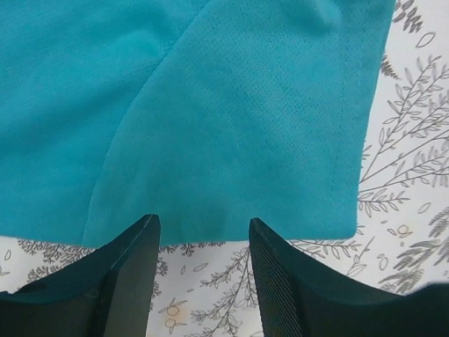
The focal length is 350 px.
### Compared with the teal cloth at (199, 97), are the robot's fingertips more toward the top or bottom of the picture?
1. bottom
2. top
1. bottom

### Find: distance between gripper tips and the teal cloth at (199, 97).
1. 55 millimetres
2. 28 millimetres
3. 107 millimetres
1. 55 millimetres

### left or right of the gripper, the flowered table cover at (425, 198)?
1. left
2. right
2. right

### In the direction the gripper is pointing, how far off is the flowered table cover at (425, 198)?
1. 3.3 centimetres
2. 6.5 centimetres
1. 3.3 centimetres

